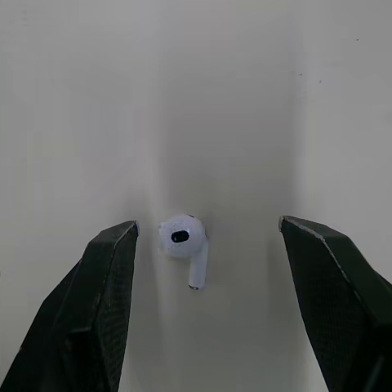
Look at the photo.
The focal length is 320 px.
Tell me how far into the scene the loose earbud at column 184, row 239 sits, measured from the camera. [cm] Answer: 12.4 cm.
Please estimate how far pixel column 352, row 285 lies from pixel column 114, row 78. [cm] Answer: 10.2 cm.
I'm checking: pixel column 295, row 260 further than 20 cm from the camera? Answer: Nope.
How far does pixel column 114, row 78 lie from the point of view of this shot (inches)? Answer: 4.6 in.
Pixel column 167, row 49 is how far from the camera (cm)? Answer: 11.6 cm.
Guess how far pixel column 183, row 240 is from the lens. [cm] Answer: 12.3 cm.
